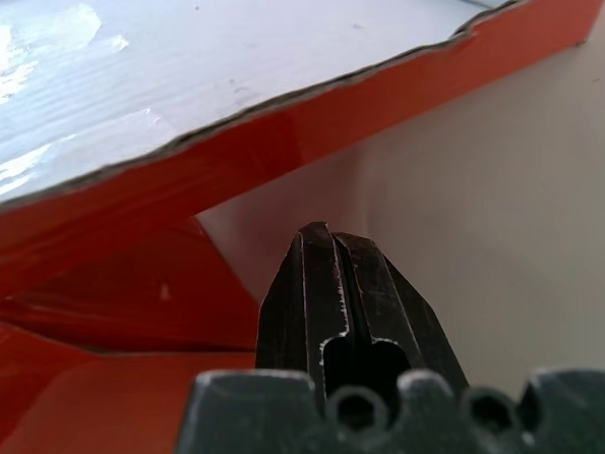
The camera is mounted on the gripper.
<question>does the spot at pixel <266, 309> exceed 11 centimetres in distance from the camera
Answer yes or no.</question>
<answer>no</answer>
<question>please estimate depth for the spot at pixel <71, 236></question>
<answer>7.2 centimetres</answer>
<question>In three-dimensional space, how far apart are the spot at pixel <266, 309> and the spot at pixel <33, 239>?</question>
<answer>4.4 centimetres</answer>
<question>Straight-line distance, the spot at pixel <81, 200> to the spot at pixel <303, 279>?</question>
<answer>4.1 centimetres</answer>
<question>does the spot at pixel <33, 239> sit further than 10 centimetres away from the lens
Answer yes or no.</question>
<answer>no</answer>
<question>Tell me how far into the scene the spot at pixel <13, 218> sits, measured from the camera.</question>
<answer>6.9 centimetres</answer>
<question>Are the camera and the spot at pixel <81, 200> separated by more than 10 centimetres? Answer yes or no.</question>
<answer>no</answer>
